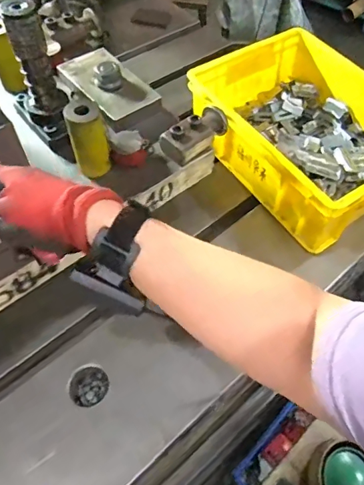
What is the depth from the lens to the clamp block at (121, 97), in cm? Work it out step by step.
Opposite edges: (76, 57), (145, 117)
True size across the line of sight ≈ 13.3 cm
Apparent size = √((145 - 76)² + (117 - 57)²) = 91 px
Focal length ≈ 440 px
Depth = focal length × true size / apparent size = 440 × 13.3 / 91 = 64.3 cm
